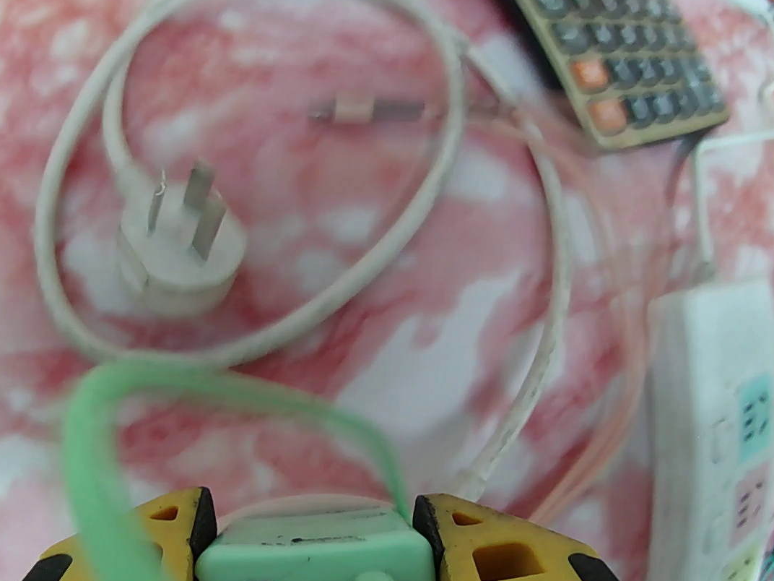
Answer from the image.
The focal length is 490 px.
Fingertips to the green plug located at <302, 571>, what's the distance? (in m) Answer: 0.030m
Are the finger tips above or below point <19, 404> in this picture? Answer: below
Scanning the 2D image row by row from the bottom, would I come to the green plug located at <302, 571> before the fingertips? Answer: yes
